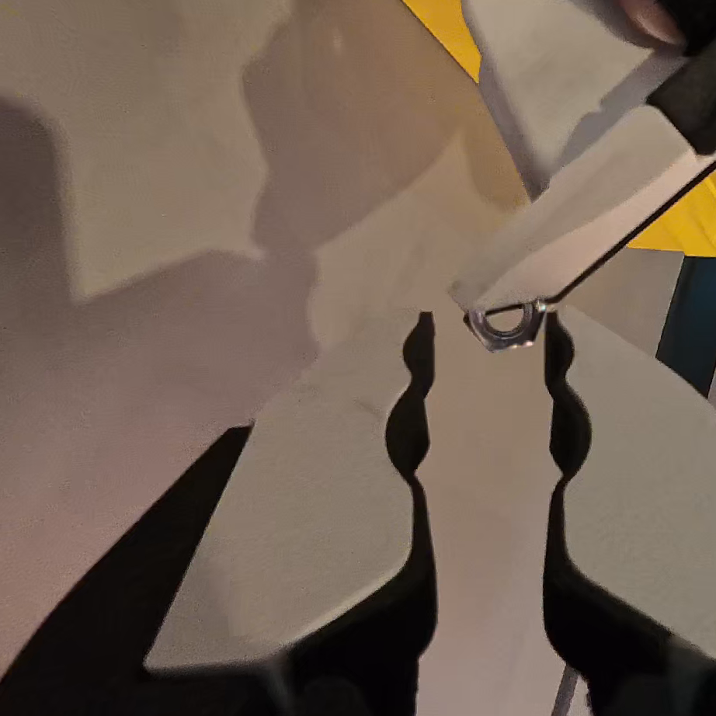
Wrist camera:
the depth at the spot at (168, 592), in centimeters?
~7.7 centimeters
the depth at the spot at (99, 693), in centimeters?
~6.8 centimeters
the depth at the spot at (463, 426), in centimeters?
~35.8 centimeters
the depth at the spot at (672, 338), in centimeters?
~49.1 centimeters
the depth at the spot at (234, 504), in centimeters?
~8.8 centimeters
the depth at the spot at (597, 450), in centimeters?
~8.5 centimeters
